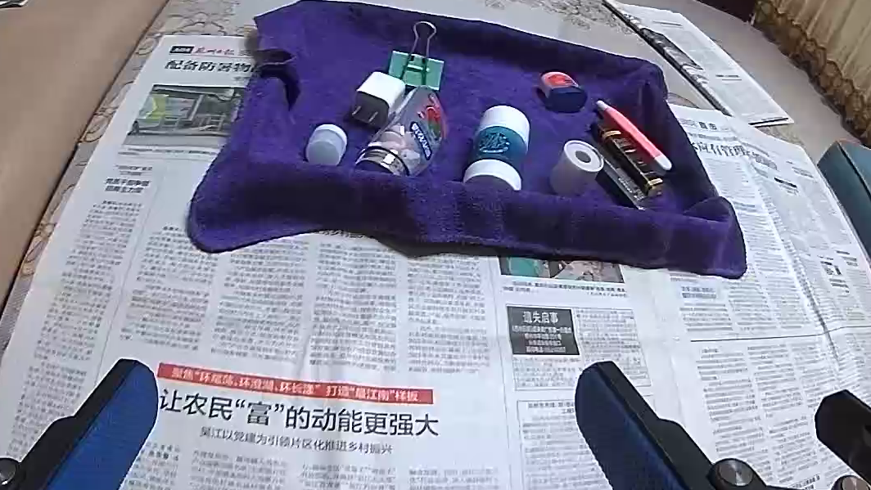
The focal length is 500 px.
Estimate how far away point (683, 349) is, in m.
0.264
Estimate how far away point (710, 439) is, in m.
0.224
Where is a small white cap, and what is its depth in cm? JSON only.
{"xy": [327, 145], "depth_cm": 29.9}
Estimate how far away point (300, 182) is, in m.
0.271
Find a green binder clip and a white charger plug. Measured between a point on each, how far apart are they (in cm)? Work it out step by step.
Green binder clip: at (417, 67), depth: about 37.7 cm
White charger plug: at (376, 100), depth: about 33.1 cm
Offset across the image: about 5.0 cm
Depth offset = 37.7 - 33.1 = 4.6 cm
Distance = sqrt(offset across the image^2 + depth offset^2) = sqrt(5.0^2 + 4.6^2) = 6.8 cm
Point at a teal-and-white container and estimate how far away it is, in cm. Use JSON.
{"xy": [498, 145], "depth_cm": 29.8}
